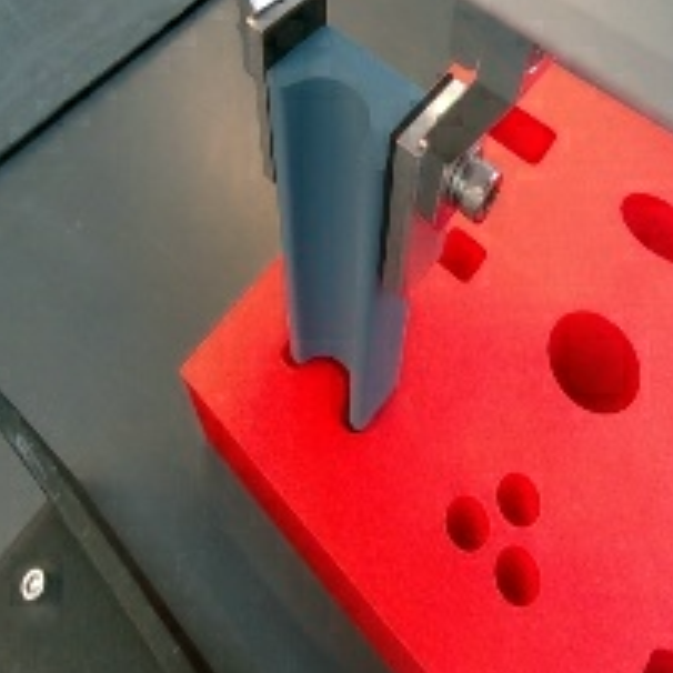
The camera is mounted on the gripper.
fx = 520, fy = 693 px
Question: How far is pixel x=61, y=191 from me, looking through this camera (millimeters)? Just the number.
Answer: 308

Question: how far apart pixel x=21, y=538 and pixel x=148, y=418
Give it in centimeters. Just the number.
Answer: 6

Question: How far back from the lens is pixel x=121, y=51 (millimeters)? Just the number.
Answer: 349

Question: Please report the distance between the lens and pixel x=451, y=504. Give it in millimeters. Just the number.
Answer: 185

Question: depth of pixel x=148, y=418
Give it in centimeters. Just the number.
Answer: 25

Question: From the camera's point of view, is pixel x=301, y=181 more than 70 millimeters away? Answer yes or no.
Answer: Yes.

